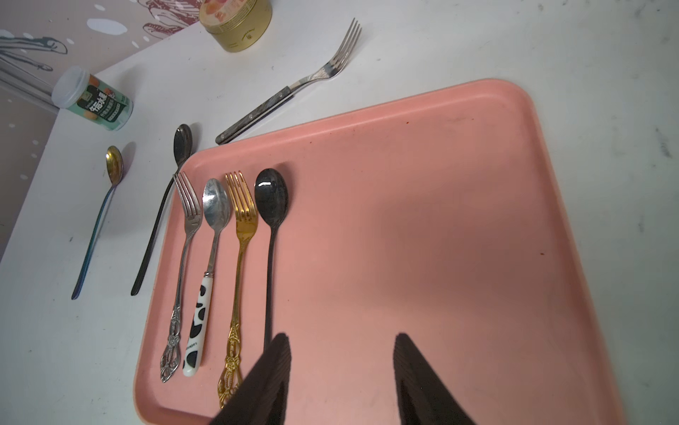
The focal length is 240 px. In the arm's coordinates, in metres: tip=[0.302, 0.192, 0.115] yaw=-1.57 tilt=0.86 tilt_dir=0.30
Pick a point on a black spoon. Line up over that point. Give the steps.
Black spoon: pixel (182, 135)
Where the gripper would land: (383, 324)
Gap right in the image: about -0.255 m
Gap up in the image: about 0.210 m
Image right, in the arm's axes = (cos(yaw), sin(yaw)) = (cos(-1.57), sin(-1.57)) = (0.001, -1.000)
Image up, in the arm's axes = (-sin(yaw), cos(yaw)) = (1.000, 0.001)
Move = gap right * image right + gap up * image up = -0.255 * (0.001, -1.000) + 0.210 * (1.000, 0.001) = (0.210, 0.255) m
New position = tip + move = (0.302, 0.192) + (0.210, 0.255) = (0.512, 0.447) m
Length of the move = sqrt(0.210^2 + 0.255^2) = 0.330 m
Lined up before moving (within 0.02 m)? 0.330 >= 0.02, so no
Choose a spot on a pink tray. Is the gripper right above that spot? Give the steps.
Pink tray: pixel (425, 242)
Where the gripper would land: (383, 324)
Gap right in the image: about 0.037 m
Gap up in the image: about 0.059 m
Image right, in the arm's axes = (cos(yaw), sin(yaw)) = (cos(-1.57), sin(-1.57)) = (0.001, -1.000)
Image up, in the arm's axes = (-sin(yaw), cos(yaw)) = (1.000, 0.001)
Move = gap right * image right + gap up * image up = 0.037 * (0.001, -1.000) + 0.059 * (1.000, 0.001) = (0.059, -0.037) m
New position = tip + move = (0.302, 0.192) + (0.059, -0.037) = (0.361, 0.155) m
Length of the move = sqrt(0.059^2 + (-0.037)^2) = 0.070 m
Lined up (within 0.02 m)? 0.070 >= 0.02, so no
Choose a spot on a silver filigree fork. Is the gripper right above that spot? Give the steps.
Silver filigree fork: pixel (170, 357)
Where the gripper would land: (383, 324)
Gap right in the image: about -0.219 m
Gap up in the image: about -0.036 m
Image right, in the arm's axes = (cos(yaw), sin(yaw)) = (cos(-1.57), sin(-1.57)) = (0.001, -1.000)
Image up, in the arm's axes = (-sin(yaw), cos(yaw)) = (1.000, 0.001)
Move = gap right * image right + gap up * image up = -0.219 * (0.001, -1.000) + (-0.036) * (1.000, 0.001) = (-0.036, 0.219) m
New position = tip + move = (0.302, 0.192) + (-0.036, 0.219) = (0.266, 0.411) m
Length of the move = sqrt((-0.036)^2 + 0.219^2) = 0.222 m
Lined up (within 0.02 m)? 0.222 >= 0.02, so no
